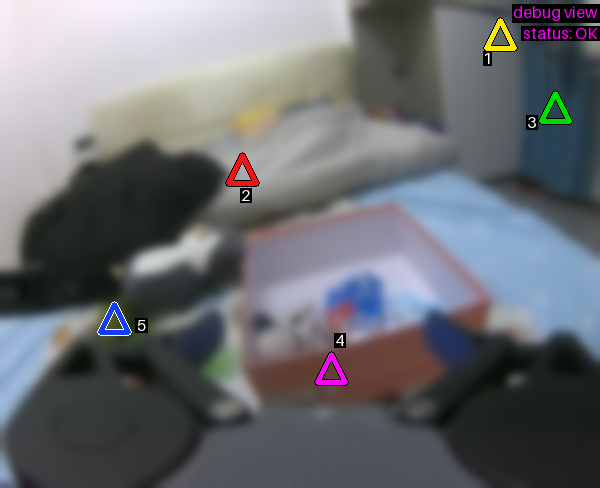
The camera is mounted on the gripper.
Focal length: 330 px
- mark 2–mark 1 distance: 193 cm
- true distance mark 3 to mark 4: 226 cm
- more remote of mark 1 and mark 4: mark 1
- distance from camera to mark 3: 154 cm
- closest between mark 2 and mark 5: mark 5
